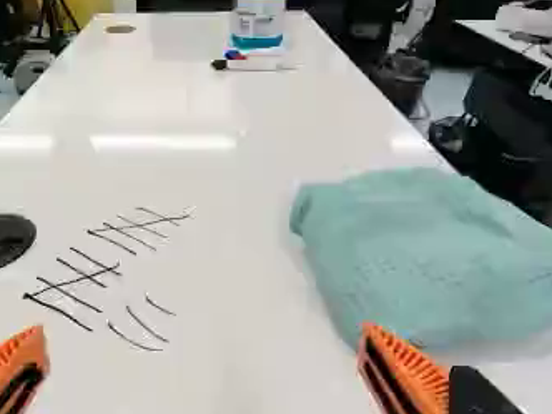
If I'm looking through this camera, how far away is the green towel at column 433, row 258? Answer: The camera sees the green towel at column 433, row 258 at a depth of 31.1 cm.
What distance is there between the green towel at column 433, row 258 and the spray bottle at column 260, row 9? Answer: The direct distance between the green towel at column 433, row 258 and the spray bottle at column 260, row 9 works out to 71.7 cm.
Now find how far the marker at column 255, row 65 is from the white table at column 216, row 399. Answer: The estimated distance from the marker at column 255, row 65 to the white table at column 216, row 399 is 67.5 cm.
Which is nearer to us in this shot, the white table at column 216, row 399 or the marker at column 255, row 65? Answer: Between the white table at column 216, row 399 and the marker at column 255, row 65, the one that comes first in depth is the white table.
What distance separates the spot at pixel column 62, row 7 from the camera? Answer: The distance between the lens and the spot at pixel column 62, row 7 is 359.2 cm.
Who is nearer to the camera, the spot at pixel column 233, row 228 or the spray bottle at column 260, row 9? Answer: Of the spot at pixel column 233, row 228 and the spray bottle at column 260, row 9, the one in front from the camera's view is the spot at pixel column 233, row 228.
